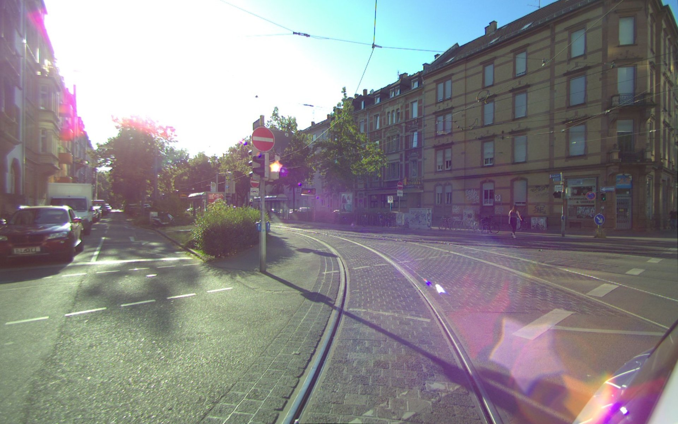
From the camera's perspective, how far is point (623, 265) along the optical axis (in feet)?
29.2

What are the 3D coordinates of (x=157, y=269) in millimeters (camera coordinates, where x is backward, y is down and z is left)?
(-8575, 1452, 4333)

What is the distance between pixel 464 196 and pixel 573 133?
11.0m

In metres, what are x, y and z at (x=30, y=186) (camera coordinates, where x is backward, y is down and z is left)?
(-29.83, -1.76, 25.83)

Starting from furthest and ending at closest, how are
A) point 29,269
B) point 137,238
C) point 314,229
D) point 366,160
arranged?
point 366,160 → point 314,229 → point 137,238 → point 29,269

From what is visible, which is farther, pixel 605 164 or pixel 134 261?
pixel 605 164

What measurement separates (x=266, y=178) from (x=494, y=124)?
28536mm

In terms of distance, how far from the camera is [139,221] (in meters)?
30.8

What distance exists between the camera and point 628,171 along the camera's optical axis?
25387mm

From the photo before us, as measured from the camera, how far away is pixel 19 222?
10.5 metres

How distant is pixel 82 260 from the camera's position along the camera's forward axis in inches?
405

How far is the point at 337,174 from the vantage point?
124 feet

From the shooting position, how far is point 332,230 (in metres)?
21.6

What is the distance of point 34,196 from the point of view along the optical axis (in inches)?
1199

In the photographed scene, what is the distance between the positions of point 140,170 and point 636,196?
51.3 m

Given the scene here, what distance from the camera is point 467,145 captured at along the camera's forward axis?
118 feet

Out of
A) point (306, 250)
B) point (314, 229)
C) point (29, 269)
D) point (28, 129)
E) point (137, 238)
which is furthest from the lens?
point (28, 129)

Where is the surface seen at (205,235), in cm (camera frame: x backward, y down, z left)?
(-1140, 87, 420)

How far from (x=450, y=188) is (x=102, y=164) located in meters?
42.4

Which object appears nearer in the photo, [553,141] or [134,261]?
[134,261]

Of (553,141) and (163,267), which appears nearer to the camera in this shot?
(163,267)

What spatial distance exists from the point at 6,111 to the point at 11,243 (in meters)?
16.4

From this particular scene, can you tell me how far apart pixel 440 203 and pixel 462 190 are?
319 cm
